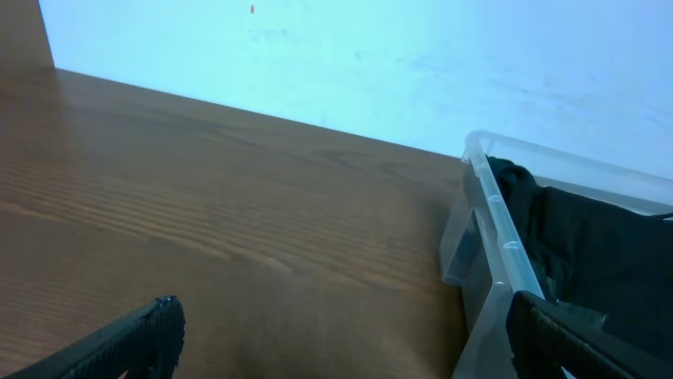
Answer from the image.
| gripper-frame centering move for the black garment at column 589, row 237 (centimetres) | right 16.5, then down 5.3 |
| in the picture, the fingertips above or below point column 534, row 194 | below |
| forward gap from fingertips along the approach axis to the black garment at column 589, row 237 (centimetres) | 11.6 |
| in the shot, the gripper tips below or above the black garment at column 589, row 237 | below |
